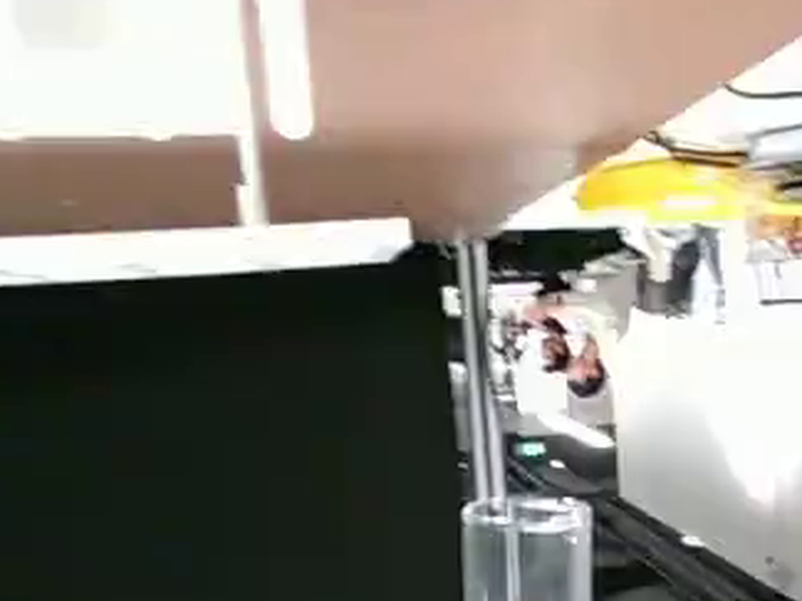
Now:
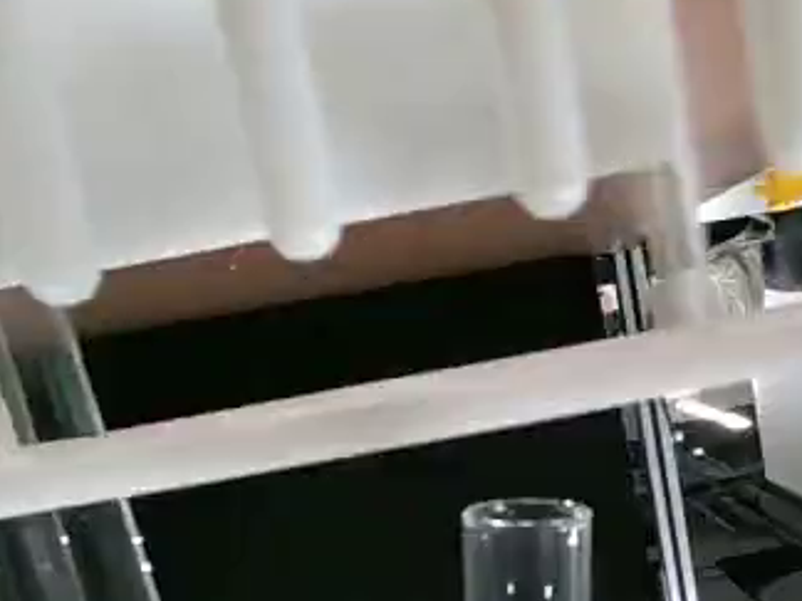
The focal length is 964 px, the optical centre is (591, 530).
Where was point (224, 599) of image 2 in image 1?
[36, 543]
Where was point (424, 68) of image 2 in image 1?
[153, 26]
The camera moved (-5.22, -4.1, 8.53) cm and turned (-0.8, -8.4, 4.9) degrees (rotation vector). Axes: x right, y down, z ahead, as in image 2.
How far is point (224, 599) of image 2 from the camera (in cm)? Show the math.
Match in image 1: (36, 543)
Lens distortion: small
With the camera's turn undone = (36, 543) rotated by (0.8, 8.4, -4.9) degrees = (213, 567)
Parallax in y = 567 - 599 = -32 px
Pixels from centre = 567 - 530 = 37 px
Depth = (focal length * move down - pixels from centre * move ahead) / parallax = (964 * (-4.1) - 37 * 8.53) / (-32) = (-3952.4 - 315.61) / (-32) = -4268.01 / (-32) = 133.4 cm
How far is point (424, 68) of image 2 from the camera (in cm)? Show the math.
Match in image 1: (153, 26)
Lens distortion: small
With the camera's turn undone = (153, 26) rotated by (0.8, 8.4, -4.9) degrees = (272, 69)
Parallax in x = 272 - 424 = -152 px
Pixels from centre = 272 - 591 = -319 px
Depth = (focal length * move right - pixels from centre * move ahead) / parallax = (964 * (-5.22) - (-319) * 8.53) / (-152) = (-5032.08 - (-2721.07)) / (-152) = -2311.01 / (-152) = 15.2 cm
